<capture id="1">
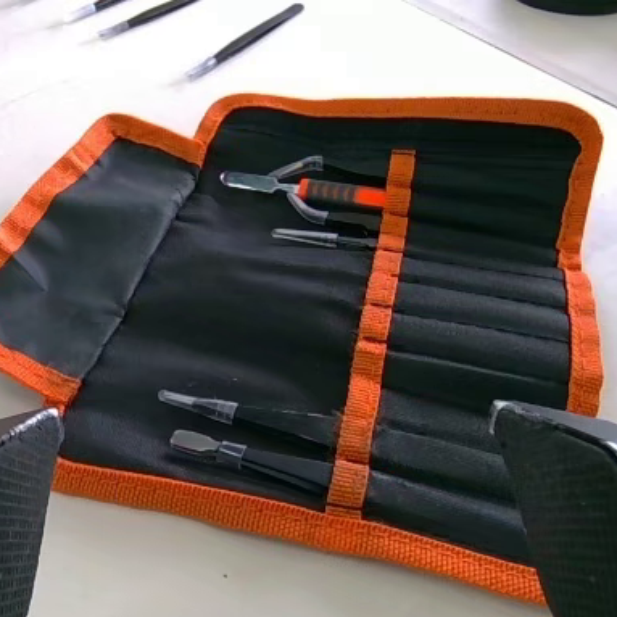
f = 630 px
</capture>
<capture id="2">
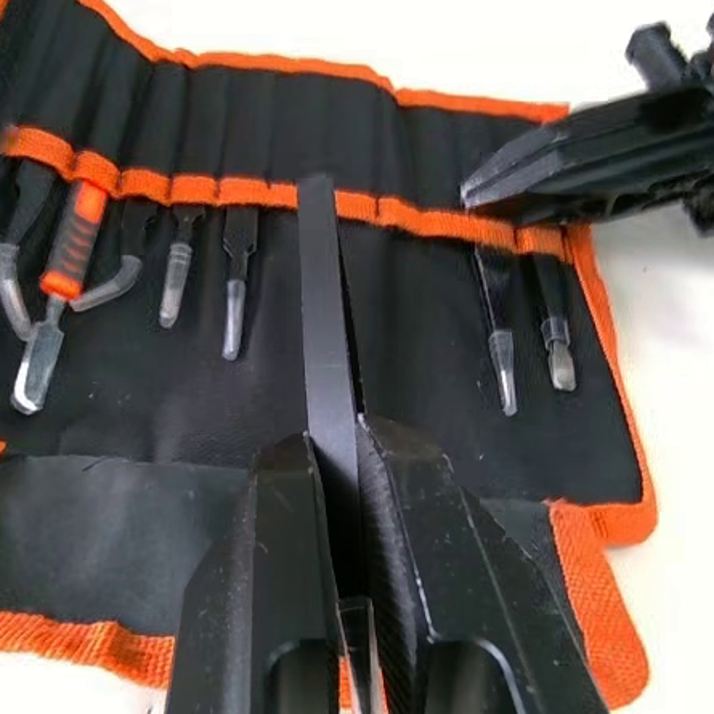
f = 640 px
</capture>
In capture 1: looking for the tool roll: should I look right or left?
Left

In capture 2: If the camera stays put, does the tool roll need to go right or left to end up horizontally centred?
Right

